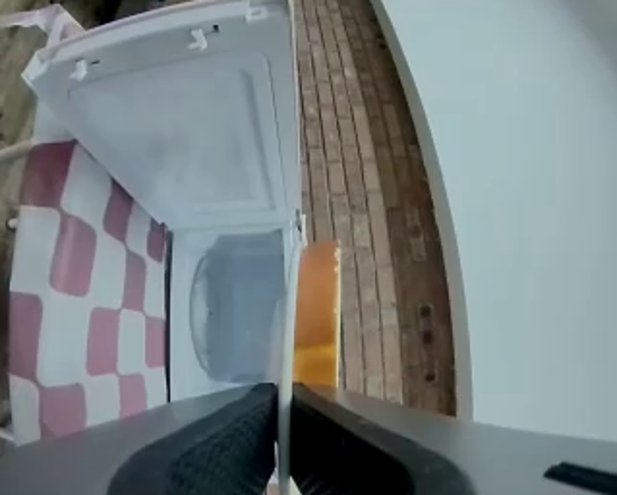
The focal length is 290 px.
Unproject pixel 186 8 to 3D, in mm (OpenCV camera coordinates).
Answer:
(-91, -187, 176)

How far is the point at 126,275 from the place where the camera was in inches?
14.56

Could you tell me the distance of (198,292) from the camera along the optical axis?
20.90 inches

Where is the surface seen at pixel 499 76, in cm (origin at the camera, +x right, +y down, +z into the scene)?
(73.0, -63.0, 91.2)

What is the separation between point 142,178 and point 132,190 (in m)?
0.035

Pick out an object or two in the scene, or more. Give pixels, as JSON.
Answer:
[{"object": "bread", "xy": [316, 306]}]

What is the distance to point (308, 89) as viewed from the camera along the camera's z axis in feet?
3.360

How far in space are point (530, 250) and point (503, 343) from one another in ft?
0.917

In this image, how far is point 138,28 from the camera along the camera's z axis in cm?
17.5

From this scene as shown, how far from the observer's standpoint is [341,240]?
887mm

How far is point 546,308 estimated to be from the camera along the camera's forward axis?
71.6 cm

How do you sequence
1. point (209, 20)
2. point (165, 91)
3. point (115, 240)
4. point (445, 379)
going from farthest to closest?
point (445, 379) → point (115, 240) → point (165, 91) → point (209, 20)

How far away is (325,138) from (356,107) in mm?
186

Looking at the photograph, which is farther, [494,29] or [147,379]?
[494,29]

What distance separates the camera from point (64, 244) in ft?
0.812

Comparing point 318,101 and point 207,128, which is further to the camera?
point 318,101

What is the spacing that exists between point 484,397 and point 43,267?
0.916 m

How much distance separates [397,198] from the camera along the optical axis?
0.927m
